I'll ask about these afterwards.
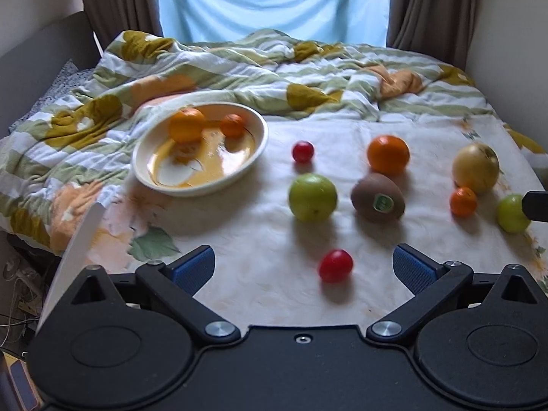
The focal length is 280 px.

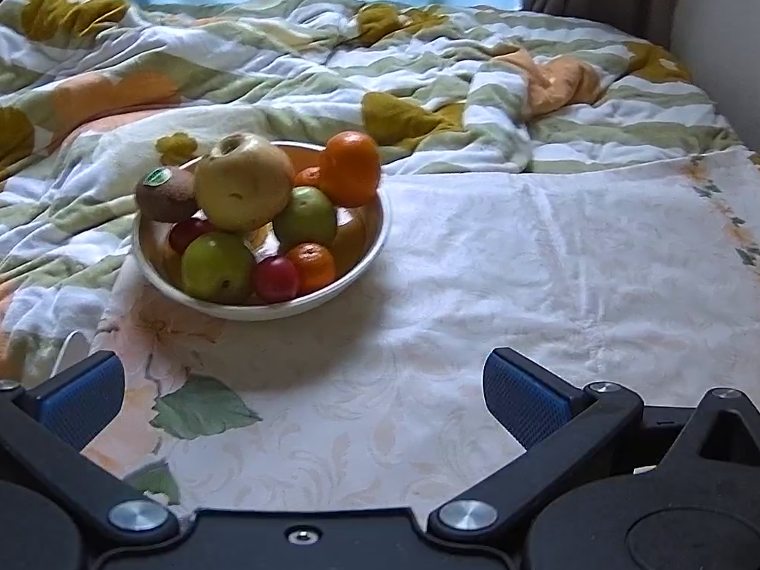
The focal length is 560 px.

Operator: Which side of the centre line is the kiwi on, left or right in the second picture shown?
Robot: left
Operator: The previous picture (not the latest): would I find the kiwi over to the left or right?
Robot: right
